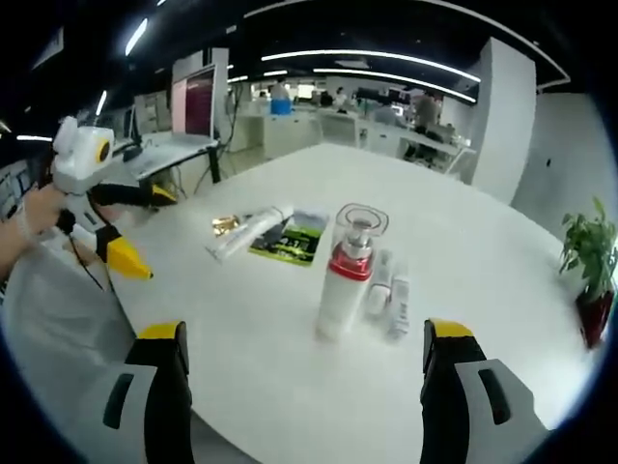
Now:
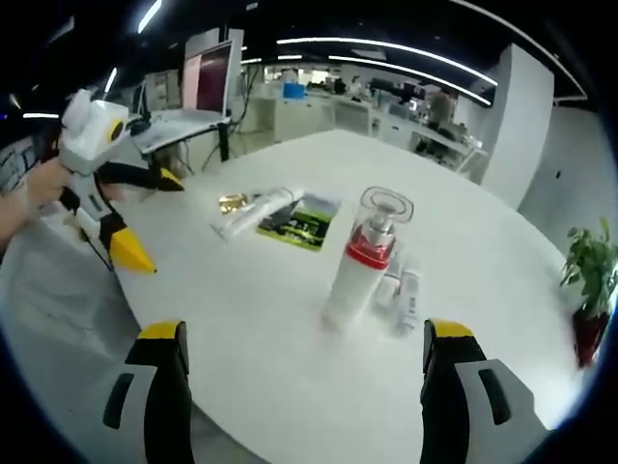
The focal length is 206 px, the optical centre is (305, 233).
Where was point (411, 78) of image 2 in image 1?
[396, 84]
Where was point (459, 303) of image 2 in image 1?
[452, 304]
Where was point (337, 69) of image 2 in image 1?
[322, 81]
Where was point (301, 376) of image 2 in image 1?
[299, 386]
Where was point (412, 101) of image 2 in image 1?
[398, 107]
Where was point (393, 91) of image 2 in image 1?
[379, 99]
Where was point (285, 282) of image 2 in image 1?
[278, 298]
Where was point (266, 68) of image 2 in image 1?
[253, 85]
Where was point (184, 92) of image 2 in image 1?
[173, 116]
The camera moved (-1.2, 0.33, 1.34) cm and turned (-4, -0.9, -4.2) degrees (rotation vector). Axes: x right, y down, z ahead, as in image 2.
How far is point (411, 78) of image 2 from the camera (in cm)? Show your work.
Same point in image 1: (396, 84)
Lens distortion: too large to triangulate
Estimated depth ~ 300.4 cm
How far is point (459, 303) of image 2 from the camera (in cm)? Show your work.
Same point in image 1: (452, 304)
Lens distortion: too large to triangulate
Estimated depth ~ 25.9 cm
